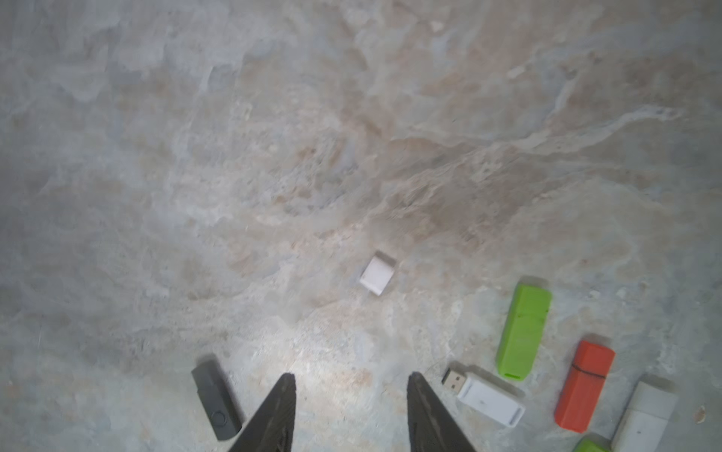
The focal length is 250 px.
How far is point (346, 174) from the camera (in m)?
0.167
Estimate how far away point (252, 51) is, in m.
0.163
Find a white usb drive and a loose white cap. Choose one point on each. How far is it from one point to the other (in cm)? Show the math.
White usb drive: at (485, 398), depth ~ 17.3 cm
Loose white cap: at (377, 276), depth ~ 17.2 cm
Difference in the image plane ~ 10.7 cm
Depth difference = 17.3 - 17.2 = 0.1 cm
Straight-line distance = sqrt(difference in the image plane**2 + depth difference**2) = sqrt(10.7**2 + 0.1**2) = 10.7 cm
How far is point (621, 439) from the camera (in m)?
0.165
